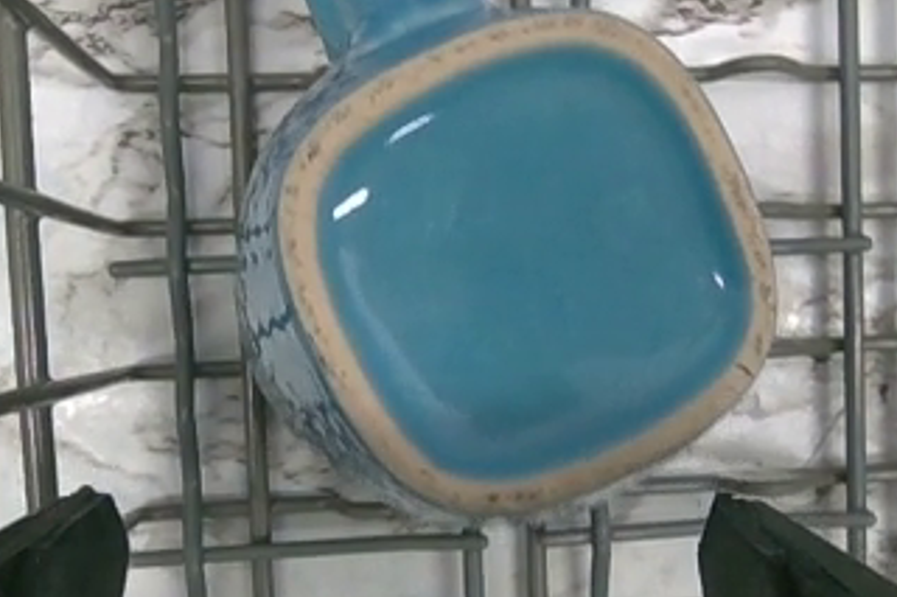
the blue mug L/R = right
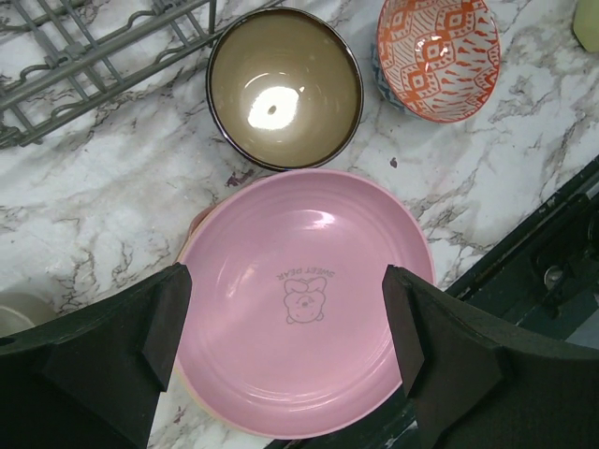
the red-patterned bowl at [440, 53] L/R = right
